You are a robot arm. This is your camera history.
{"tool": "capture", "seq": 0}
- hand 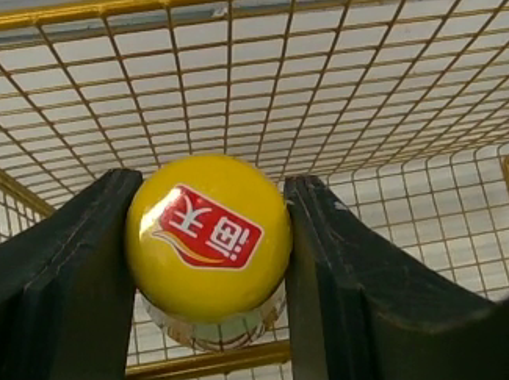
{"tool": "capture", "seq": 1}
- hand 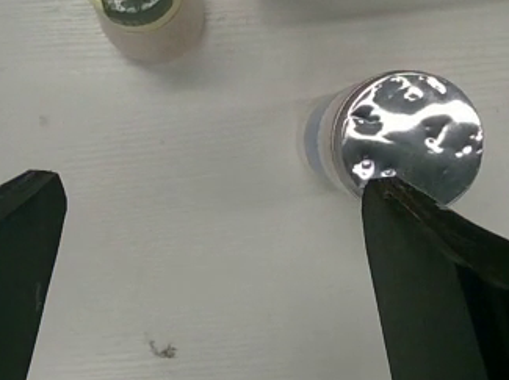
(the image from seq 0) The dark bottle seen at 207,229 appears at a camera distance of 0.115 meters.
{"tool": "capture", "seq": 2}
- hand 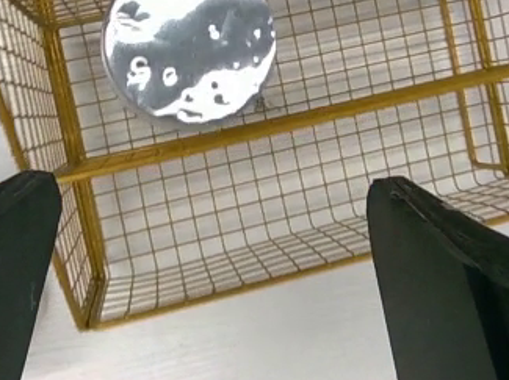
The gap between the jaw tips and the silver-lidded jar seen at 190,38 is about 0.065 meters.
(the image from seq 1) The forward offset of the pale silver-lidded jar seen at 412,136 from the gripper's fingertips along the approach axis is 0.063 meters.
